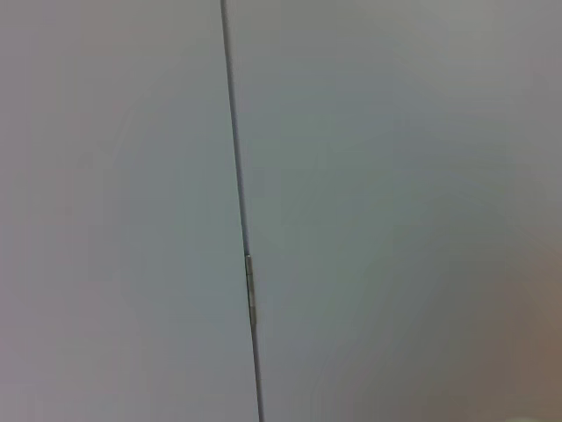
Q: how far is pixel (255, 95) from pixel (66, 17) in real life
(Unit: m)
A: The distance is about 0.108 m.
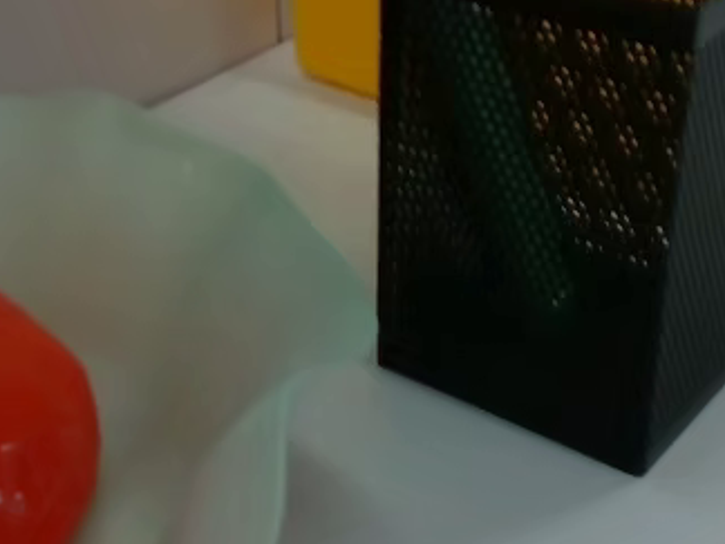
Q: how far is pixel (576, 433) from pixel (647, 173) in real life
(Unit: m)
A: The distance is about 0.067 m.
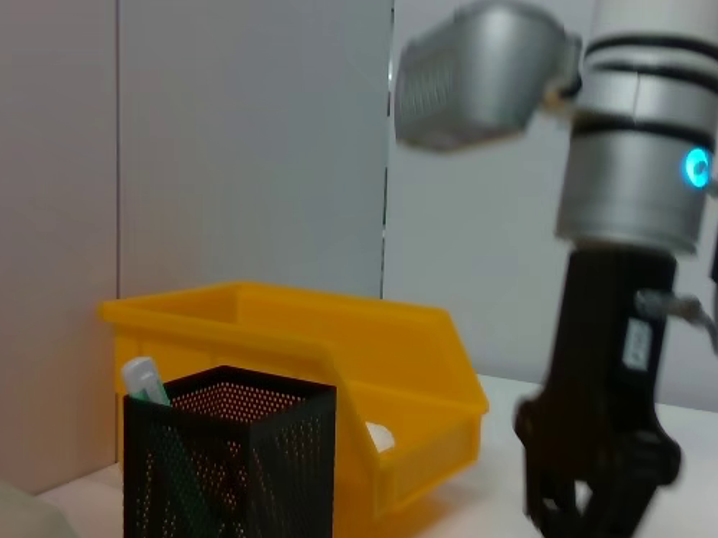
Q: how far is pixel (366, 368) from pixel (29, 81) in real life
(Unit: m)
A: The distance is about 0.284 m.
